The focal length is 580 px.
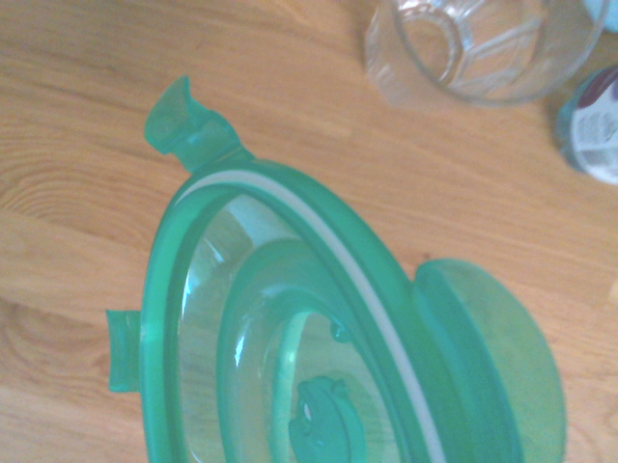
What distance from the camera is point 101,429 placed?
369mm

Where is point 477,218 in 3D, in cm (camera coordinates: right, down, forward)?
(10.5, -0.5, 36.9)

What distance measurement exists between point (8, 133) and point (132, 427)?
19.4 cm

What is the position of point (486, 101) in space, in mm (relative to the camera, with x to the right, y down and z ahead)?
(106, -76, 356)

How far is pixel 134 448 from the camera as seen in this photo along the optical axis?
372 millimetres

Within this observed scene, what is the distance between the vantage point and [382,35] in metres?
0.33

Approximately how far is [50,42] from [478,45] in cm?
25.1

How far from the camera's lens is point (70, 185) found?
351 millimetres

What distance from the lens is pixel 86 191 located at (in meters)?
0.35

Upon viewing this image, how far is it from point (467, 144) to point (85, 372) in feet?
0.90

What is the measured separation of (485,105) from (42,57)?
262 mm

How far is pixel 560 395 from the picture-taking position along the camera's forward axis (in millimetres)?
387

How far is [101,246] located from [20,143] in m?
0.08

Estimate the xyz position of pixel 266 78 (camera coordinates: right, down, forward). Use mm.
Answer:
(-26, -88, 349)

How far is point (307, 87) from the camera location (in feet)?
1.15

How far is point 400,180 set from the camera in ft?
1.19

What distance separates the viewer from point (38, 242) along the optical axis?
1.160 ft

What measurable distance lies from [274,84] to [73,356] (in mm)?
207
